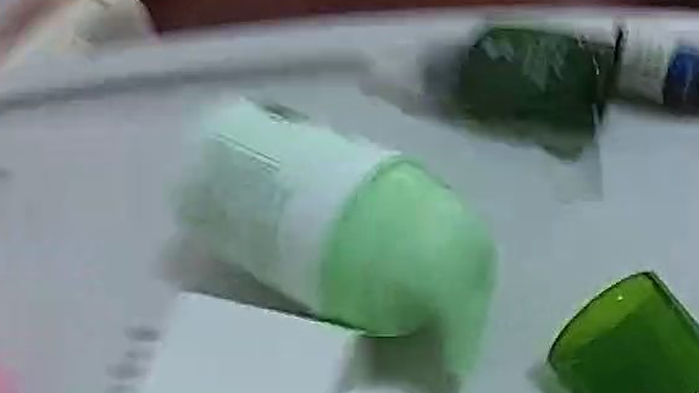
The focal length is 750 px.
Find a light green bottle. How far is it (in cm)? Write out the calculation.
Pixel: (345, 225)
Endpoints: (309, 309), (380, 147)
Apparent size = √((380 - 309)² + (309 - 147)²) = 177 px
Real size ≈ 4.5 cm
Depth = focal length · real size / apparent size = 750 · 4.5 / 177 = 19.1 cm
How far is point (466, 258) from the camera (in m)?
0.182
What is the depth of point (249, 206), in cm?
19.8
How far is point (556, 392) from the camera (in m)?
0.192
